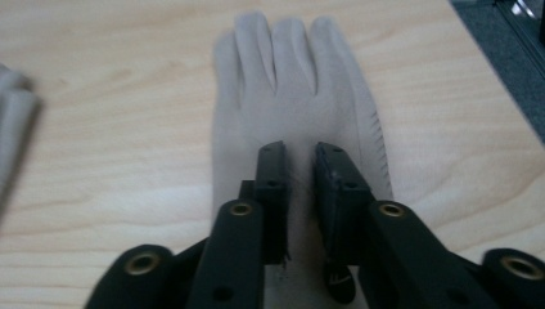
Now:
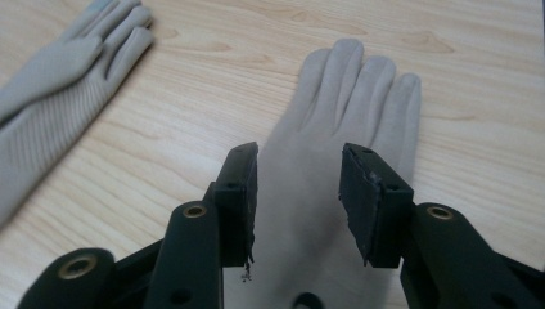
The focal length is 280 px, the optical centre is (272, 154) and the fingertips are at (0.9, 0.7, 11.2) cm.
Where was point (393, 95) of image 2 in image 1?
[315, 38]
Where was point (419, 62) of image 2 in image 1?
[320, 4]
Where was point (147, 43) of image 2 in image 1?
[31, 105]
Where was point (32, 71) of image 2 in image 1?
out of view
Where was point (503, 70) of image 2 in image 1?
out of view
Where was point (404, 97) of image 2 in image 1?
[325, 35]
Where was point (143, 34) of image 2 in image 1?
[23, 98]
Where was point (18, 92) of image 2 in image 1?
out of view
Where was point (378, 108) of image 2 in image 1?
[306, 55]
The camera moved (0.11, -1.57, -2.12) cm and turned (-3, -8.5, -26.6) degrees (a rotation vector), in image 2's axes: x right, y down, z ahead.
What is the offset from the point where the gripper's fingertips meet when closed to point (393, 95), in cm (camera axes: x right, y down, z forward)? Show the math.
Match in image 1: (315, 38)
Lens distortion: small
With the camera's turn undone = (315, 38) rotated by (3, 8.5, 26.6) degrees = (414, 59)
Shift in y = 59 - 95 = -36 px
Pixels from centre = 59 - 154 = -95 px
Depth = (focal length × move down - pixels from centre × move ahead) / shift = (280 × (-1.57) - (-95) × (-2.12)) / (-36) = (-439.6 - 201.4) / (-36) = -641 / (-36) = 17.8 cm
Right of the camera = (x - centre x) × depth / focal length = (393 - 272) × 17.8 / 280 = 7.7 cm
Down from the camera = (y - centre y) × depth / focal length = (95 - 154) × 17.8 / 280 = -3.8 cm
Offset = (right, down, depth) - fingertips = (7.7, -3.8, 17.8) - (0.9, 0.7, 11.2) = (6.8, -4.5, 6.6) cm
Would closing now pinch that exact spot? no
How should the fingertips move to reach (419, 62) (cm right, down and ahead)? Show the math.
Match in image 1: (320, 4)
Lens distortion: small
With the camera's turn undone = (320, 4) rotated by (3, 8.5, 26.6) degrees = (437, 27)
Shift in y = 27 - 62 = -35 px
Pixels from centre = 27 - 154 = -127 px
Depth = (focal length × move down - pixels from centre × move ahead) / shift = (280 × (-1.57) - (-127) × (-2.12)) / (-35) = (-439.6 - 269.24) / (-35) = -708.84 / (-35) = 20.3 cm
Right of the camera = (x - centre x) × depth / focal length = (419 - 272) × 20.3 / 280 = 10.7 cm
Down from the camera = (y - centre y) × depth / focal length = (62 - 154) × 20.3 / 280 = -6.7 cm
Offset = (right, down, depth) - fingertips = (10.7, -6.7, 20.3) - (0.9, 0.7, 11.2) = (9.8, -7.4, 9.1) cm
Would closing now pinch that exact spot? no
